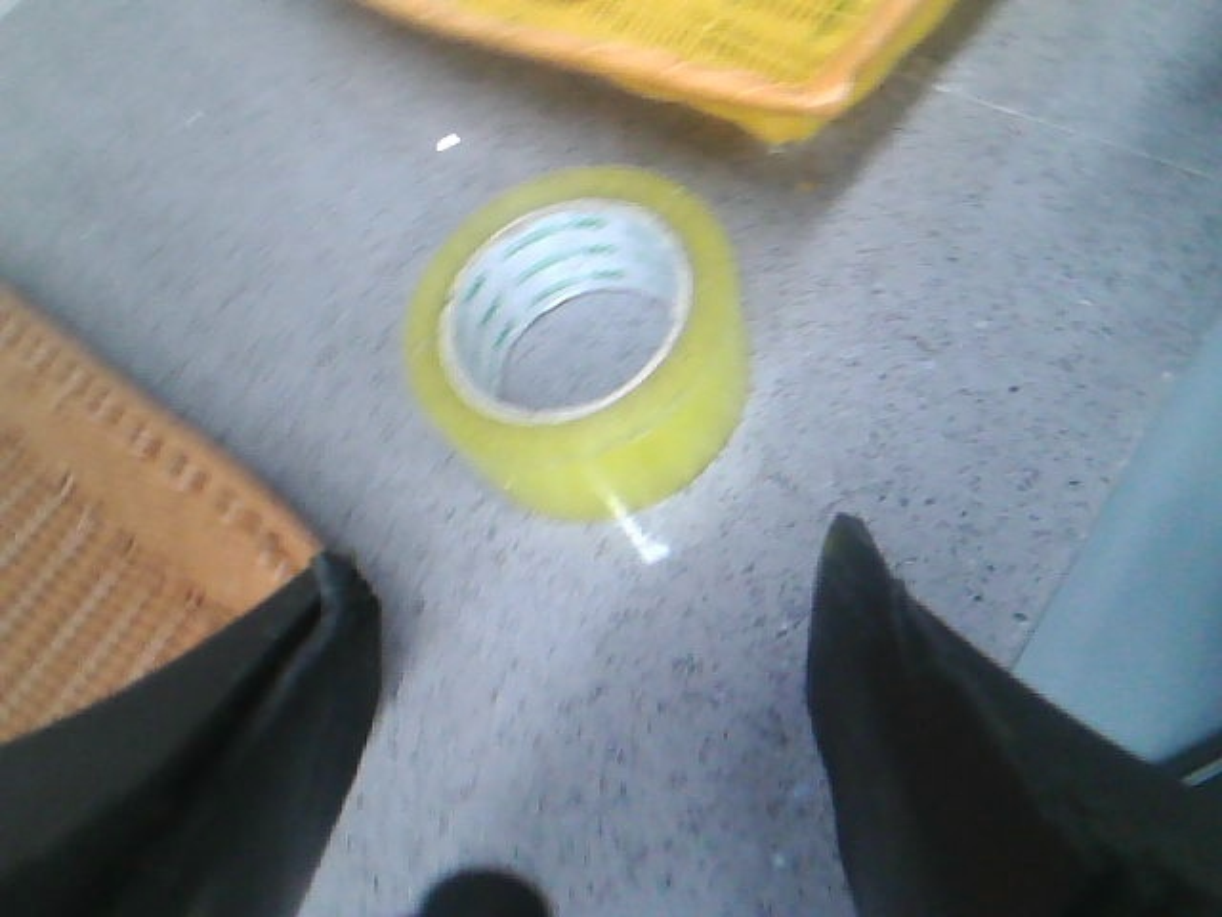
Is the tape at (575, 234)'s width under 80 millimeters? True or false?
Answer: false
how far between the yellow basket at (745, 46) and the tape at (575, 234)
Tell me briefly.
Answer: Just about 115 millimeters.
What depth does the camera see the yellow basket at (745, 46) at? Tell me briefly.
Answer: The depth is 375 millimeters.
